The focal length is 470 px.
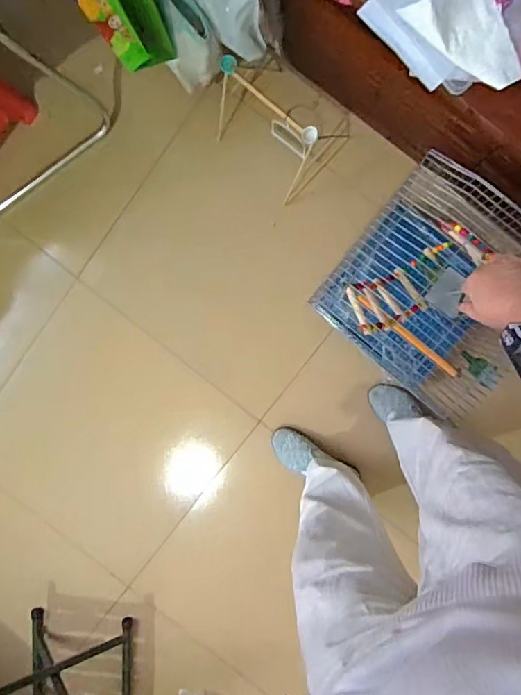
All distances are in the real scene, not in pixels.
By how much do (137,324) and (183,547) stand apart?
63.5 cm

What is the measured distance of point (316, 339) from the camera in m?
1.187

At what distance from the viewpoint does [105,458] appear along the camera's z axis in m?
1.349

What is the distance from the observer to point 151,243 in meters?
1.226

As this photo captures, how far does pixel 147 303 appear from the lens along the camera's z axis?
1.270m

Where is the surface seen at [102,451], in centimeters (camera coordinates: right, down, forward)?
(-44.8, 29.7, 134.8)

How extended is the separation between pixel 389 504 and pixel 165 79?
3.684 ft

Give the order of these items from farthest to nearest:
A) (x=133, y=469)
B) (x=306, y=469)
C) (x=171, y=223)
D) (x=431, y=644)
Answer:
(x=133, y=469) → (x=171, y=223) → (x=306, y=469) → (x=431, y=644)

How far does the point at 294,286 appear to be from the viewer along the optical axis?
3.925 ft

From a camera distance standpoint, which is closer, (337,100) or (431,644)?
(431,644)

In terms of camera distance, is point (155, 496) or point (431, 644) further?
point (155, 496)

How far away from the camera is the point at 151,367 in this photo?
4.264ft

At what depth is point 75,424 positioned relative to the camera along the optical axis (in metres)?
1.329

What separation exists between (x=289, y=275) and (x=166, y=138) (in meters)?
0.437

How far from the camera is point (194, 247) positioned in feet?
4.007

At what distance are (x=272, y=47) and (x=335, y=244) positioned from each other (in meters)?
0.462

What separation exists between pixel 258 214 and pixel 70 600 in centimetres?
114.8

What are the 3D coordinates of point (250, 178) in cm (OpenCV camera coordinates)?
(-2.3, -41.0, 114.6)

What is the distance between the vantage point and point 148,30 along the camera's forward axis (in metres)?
0.820

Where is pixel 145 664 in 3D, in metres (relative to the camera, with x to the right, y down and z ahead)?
(-0.308, 0.854, 1.262)

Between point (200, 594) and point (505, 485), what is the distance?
104.5cm

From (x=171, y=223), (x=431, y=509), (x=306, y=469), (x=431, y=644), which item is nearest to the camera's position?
(x=431, y=644)

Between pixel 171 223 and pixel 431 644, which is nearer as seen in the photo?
pixel 431 644
